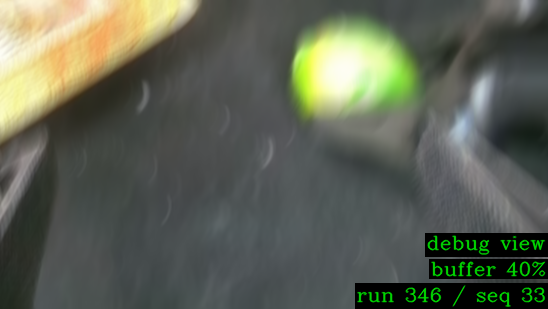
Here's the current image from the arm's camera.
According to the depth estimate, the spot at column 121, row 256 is 281 mm from the camera.
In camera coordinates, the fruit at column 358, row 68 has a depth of 291 mm.
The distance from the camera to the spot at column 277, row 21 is 367 mm.
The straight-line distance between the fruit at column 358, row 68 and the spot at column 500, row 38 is 71 mm.
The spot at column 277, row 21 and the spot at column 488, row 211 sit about 293 mm from each other.
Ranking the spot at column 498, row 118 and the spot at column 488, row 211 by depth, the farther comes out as the spot at column 498, row 118.
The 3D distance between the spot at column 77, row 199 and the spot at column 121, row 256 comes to 45 mm.
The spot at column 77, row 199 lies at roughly 285 mm from the camera.
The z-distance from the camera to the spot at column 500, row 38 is 252 mm.
